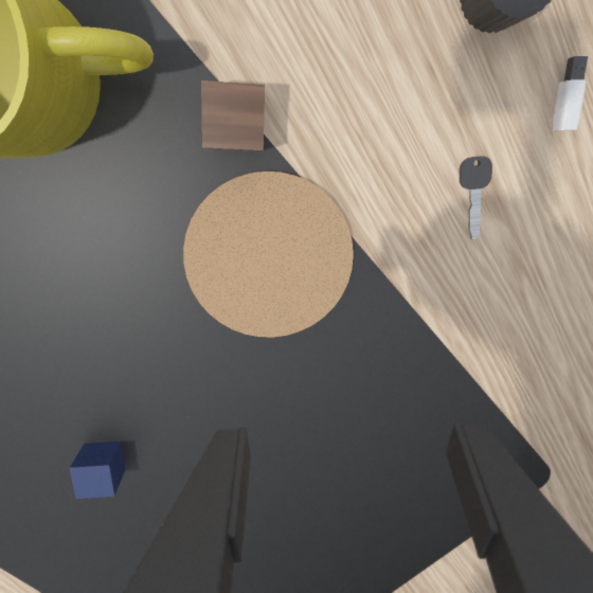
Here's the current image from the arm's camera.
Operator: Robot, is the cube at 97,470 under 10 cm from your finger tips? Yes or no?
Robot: No
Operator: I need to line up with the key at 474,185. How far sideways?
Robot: 9.5 cm to the right, approximately.
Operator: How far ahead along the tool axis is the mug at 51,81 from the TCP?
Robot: Approximately 13.5 cm.
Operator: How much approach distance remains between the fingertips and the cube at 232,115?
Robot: 16.2 cm from the fingertips.
